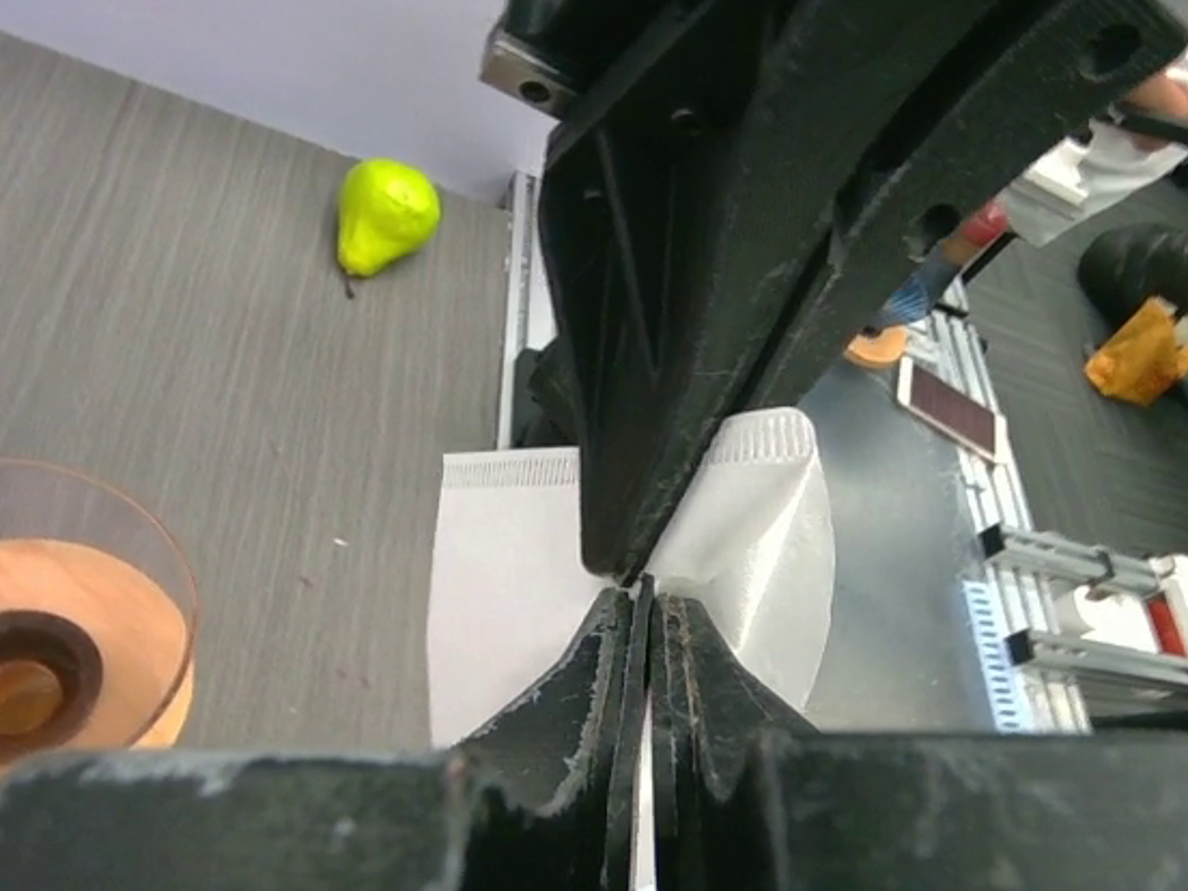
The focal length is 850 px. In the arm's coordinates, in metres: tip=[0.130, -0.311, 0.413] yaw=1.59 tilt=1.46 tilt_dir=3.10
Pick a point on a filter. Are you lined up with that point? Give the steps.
Filter: pixel (506, 605)
Where the gripper would land if it went straight down: (650, 604)
Gap right in the image: about -0.018 m
Gap up in the image: about 0.009 m
Image right, in the arm's axes = (cos(yaw), sin(yaw)) = (cos(1.59), sin(1.59)) = (-0.019, 1.000)
Image up, in the arm's axes = (-sin(yaw), cos(yaw)) = (-1.000, -0.019)
Move = gap right * image right + gap up * image up = -0.018 * (-0.019, 1.000) + 0.009 * (-1.000, -0.019) = (-0.009, -0.018) m
New position = tip + move = (0.130, -0.311) + (-0.009, -0.018) = (0.121, -0.329) m
Length of the move = sqrt((-0.009)^2 + (-0.018)^2) = 0.02012 m
Lined up (within 0.02 m)? 0.02012 >= 0.02, so no
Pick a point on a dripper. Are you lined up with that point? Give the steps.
Dripper: pixel (44, 655)
Where the gripper would land if it went straight down: (650, 604)
Gap right in the image: about -0.141 m
Gap up in the image: about 0.064 m (as if seen from straight overhead; perspective puts the point's pixel below the landing spot)
Image right, in the arm's axes = (cos(yaw), sin(yaw)) = (cos(1.59), sin(1.59)) = (-0.019, 1.000)
Image up, in the arm's axes = (-sin(yaw), cos(yaw)) = (-1.000, -0.019)
Move = gap right * image right + gap up * image up = -0.141 * (-0.019, 1.000) + 0.064 * (-1.000, -0.019) = (-0.061, -0.142) m
New position = tip + move = (0.130, -0.311) + (-0.061, -0.142) = (0.069, -0.453) m
Length of the move = sqrt((-0.061)^2 + (-0.142)^2) = 0.155 m
Lined up (within 0.02 m)? 0.155 >= 0.02, so no
